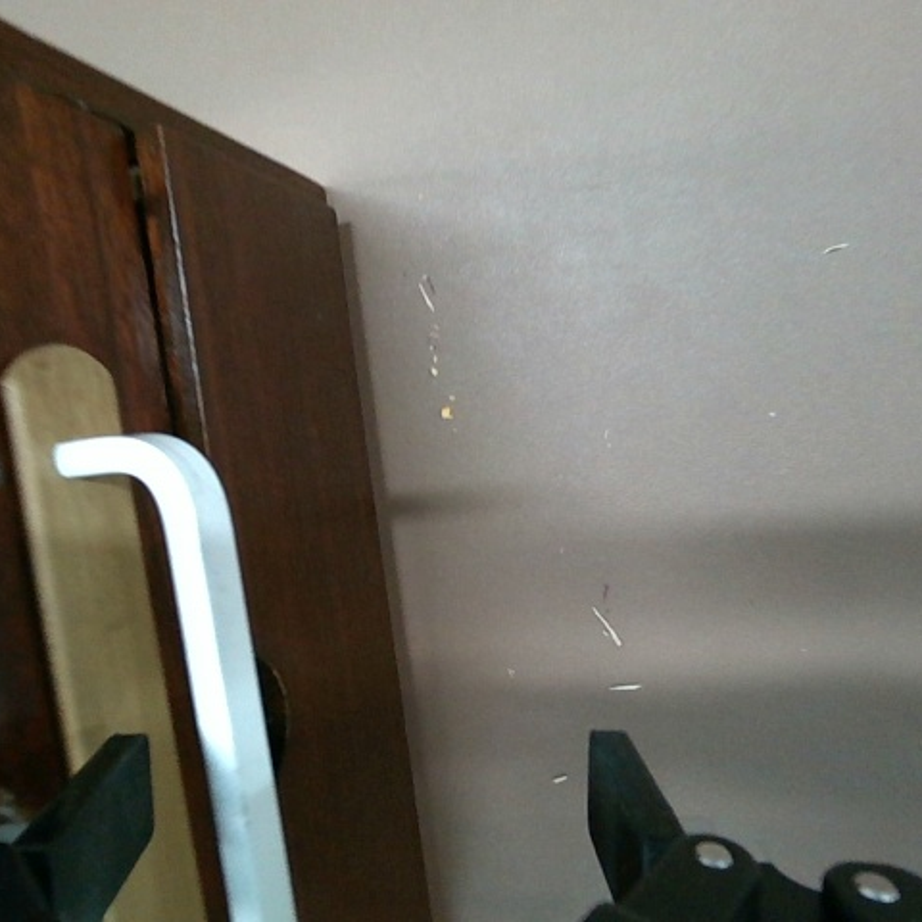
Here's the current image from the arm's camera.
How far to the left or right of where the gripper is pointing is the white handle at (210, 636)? Left by 0.031 meters.
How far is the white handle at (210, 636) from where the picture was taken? ~0.148 meters.
